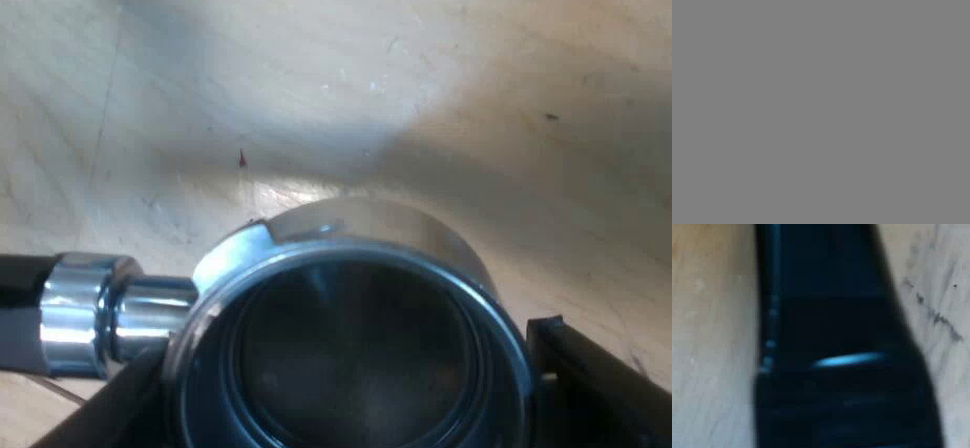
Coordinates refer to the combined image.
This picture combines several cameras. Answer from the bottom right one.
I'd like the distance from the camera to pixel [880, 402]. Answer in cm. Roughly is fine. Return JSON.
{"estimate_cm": 9}

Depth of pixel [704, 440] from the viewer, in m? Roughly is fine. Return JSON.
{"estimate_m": 0.21}

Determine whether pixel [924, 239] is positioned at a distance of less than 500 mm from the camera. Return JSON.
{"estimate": true}

